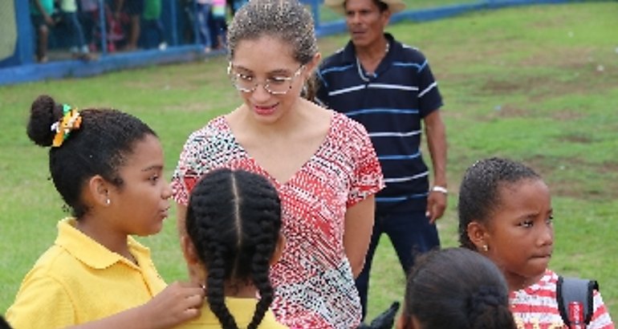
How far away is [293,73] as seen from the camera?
372 centimetres

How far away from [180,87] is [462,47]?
5.22 m

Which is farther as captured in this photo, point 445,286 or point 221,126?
point 221,126

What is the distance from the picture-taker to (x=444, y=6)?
76.0 ft

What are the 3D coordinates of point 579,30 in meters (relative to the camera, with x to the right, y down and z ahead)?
(4.39, -2.18, 20.09)

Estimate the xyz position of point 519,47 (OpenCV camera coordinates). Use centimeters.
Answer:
(312, -173, 1836)

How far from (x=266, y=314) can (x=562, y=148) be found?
8359mm

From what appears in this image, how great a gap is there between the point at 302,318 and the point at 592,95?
35.3 feet

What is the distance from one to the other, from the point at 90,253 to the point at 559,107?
1034 cm

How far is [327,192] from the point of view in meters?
3.67

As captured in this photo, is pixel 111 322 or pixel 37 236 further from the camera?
pixel 37 236

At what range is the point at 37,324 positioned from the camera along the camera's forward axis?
312 centimetres

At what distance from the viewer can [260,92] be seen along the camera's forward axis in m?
3.67

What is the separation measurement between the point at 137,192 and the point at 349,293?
2.44ft

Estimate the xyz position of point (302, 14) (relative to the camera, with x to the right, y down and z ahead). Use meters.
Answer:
(-0.02, -0.46, 3.81)

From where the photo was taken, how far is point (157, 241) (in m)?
8.04

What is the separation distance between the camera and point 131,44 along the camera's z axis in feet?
56.9

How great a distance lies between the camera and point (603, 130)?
1177 cm

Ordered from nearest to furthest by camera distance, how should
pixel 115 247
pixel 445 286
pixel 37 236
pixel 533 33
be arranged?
pixel 445 286 → pixel 115 247 → pixel 37 236 → pixel 533 33

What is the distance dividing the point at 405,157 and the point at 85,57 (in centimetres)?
1113

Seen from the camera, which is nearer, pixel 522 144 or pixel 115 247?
pixel 115 247

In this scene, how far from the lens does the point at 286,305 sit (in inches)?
143

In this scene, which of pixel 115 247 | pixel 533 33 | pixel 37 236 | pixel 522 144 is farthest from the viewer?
pixel 533 33
